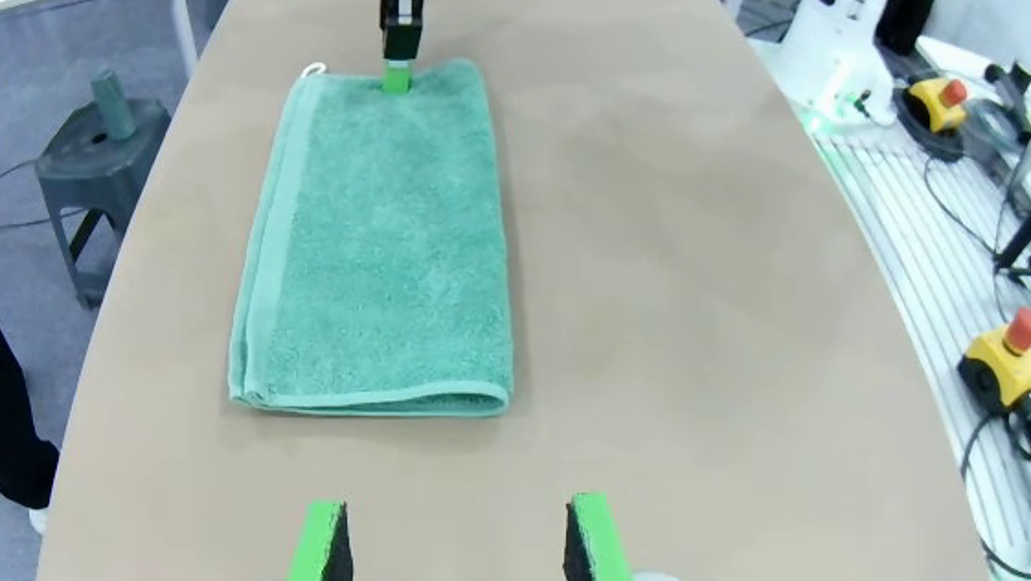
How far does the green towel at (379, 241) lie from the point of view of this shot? 45.2 cm
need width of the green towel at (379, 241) 17.7 cm
